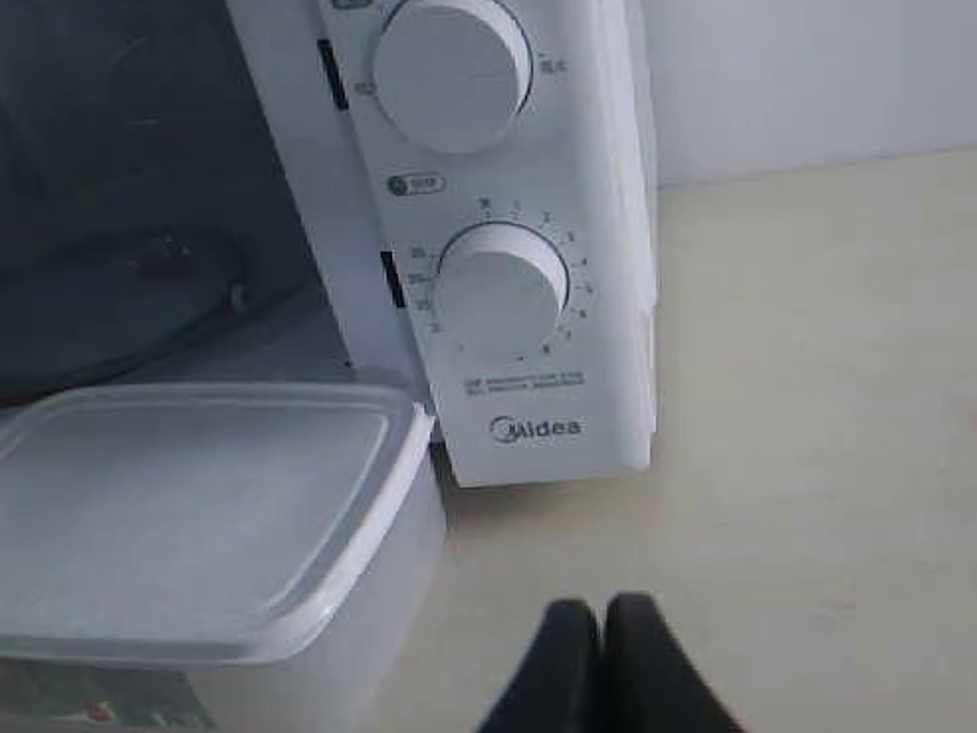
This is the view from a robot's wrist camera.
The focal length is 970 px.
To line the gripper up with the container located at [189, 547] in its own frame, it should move 131 millimetres to the left and 83 millimetres down.
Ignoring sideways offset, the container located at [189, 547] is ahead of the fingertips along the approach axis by 184 millimetres.
